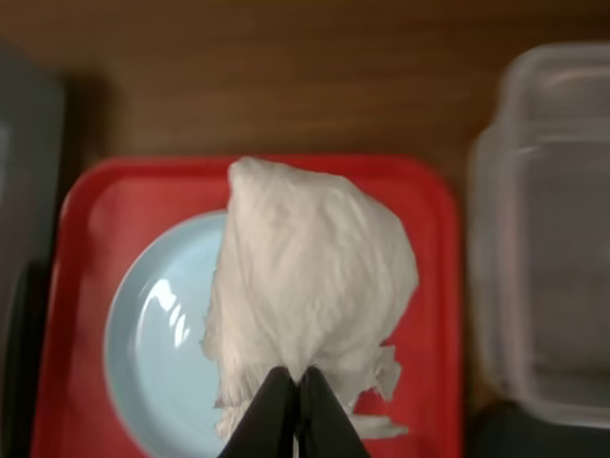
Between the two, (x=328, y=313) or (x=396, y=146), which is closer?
(x=328, y=313)

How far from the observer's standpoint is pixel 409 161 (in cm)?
31.4

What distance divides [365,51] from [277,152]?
0.349 ft

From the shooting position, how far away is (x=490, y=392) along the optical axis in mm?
296

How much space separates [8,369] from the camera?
314 millimetres

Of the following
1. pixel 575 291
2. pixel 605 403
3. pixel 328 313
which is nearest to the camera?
pixel 328 313

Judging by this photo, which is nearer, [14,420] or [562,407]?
[562,407]

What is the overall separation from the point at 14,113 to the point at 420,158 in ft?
1.001

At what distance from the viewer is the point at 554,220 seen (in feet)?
0.996

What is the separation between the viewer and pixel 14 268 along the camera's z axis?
0.321 meters

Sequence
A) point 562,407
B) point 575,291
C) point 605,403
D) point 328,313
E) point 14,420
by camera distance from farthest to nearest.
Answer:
point 14,420
point 575,291
point 605,403
point 562,407
point 328,313

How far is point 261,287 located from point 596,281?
0.275 metres

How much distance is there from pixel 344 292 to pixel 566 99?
21.2 cm

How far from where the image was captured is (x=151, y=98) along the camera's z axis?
0.369 m

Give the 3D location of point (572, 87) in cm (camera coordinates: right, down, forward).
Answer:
(14.0, -7.4, 23.3)

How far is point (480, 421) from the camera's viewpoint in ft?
0.966

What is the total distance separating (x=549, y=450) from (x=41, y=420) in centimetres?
35.2

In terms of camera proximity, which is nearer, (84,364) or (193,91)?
(84,364)

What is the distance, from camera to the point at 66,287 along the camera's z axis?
340mm

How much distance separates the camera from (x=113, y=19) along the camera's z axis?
387 millimetres

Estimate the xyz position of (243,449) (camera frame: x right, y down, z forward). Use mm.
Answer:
(-8, 30, 60)

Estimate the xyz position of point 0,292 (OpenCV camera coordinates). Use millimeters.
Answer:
(-217, 45, 310)

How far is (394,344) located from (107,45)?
1.130 feet
